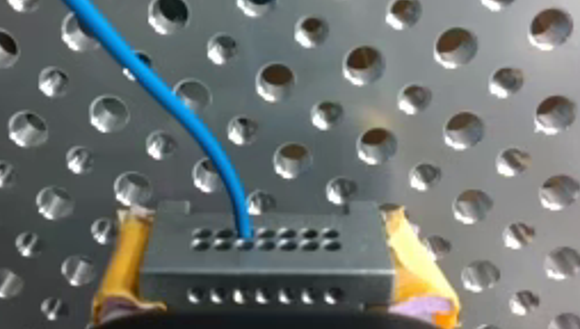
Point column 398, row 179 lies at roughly 0.167 meters from the camera.
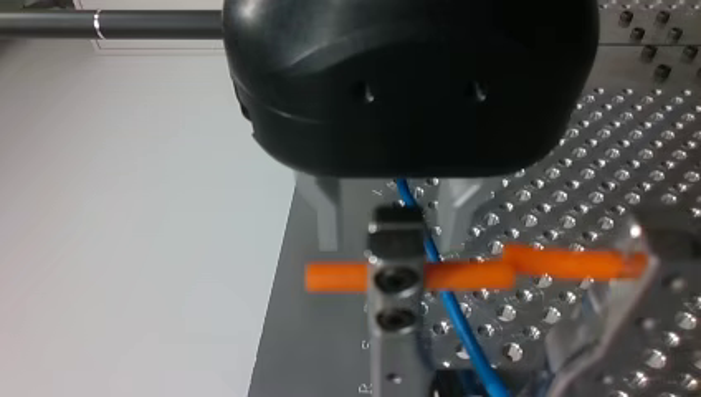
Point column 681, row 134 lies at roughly 0.321 meters from the camera.
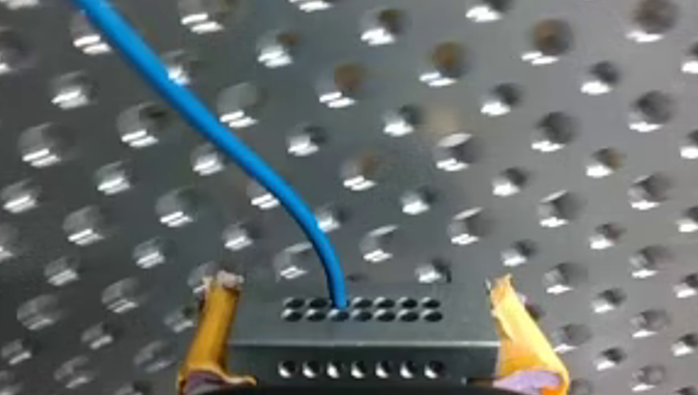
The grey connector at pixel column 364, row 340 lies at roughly 0.108 meters from the camera.
